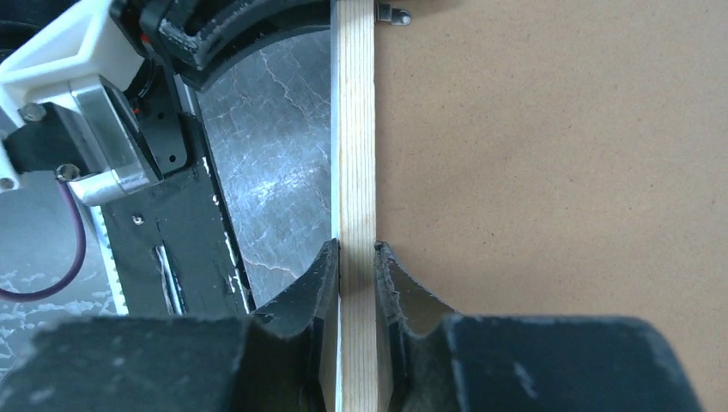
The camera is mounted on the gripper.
Input: What is the Euclidean distance from the gripper fingertips to the small metal clip at (x=397, y=16)?
Output: about 11.3 cm
Input: What forward advance puts the fingertips level with the hardboard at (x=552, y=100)?
Output: about 7.3 cm
Input: Quick one: is the hardboard leftward of the tool tip?
Output: no
